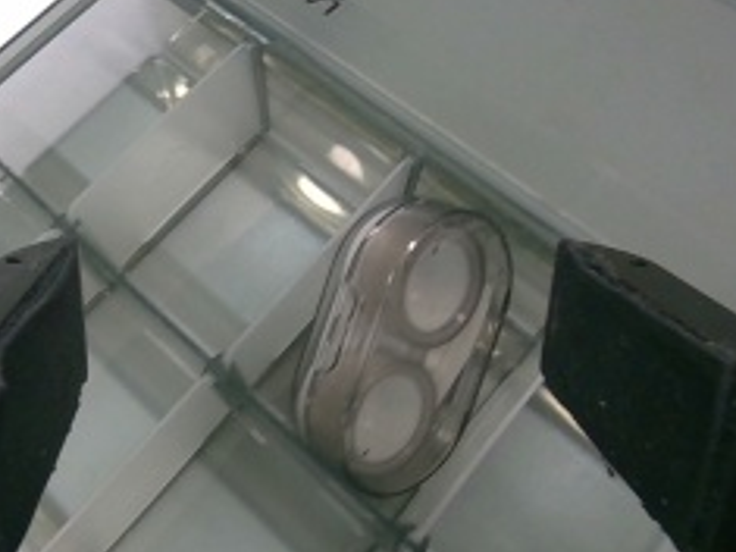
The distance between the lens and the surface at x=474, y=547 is 168 mm.
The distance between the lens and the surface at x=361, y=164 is 197 mm.
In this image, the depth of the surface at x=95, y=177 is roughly 190 mm.
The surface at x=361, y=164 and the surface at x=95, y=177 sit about 78 mm from each other.
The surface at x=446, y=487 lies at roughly 164 mm from the camera.
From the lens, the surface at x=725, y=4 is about 218 mm away.
